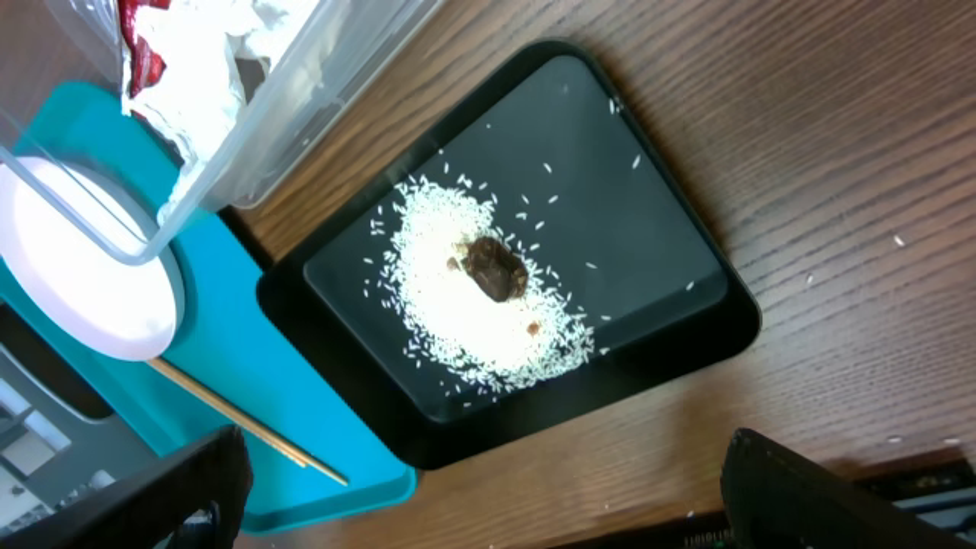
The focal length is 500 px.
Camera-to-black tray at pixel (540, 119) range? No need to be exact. approx. 10 inches
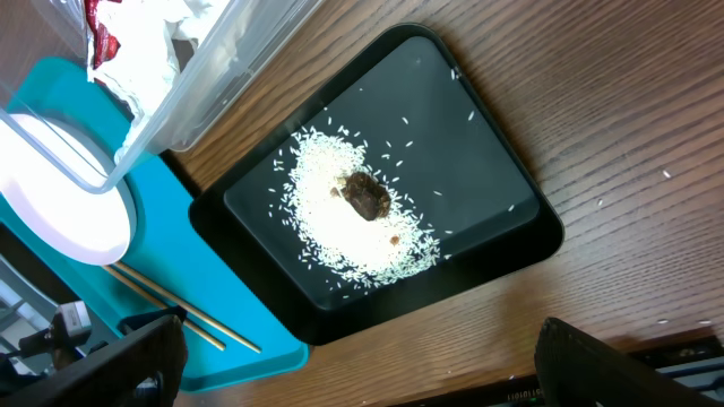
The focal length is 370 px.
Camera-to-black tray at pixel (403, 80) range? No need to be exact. approx. 10 inches
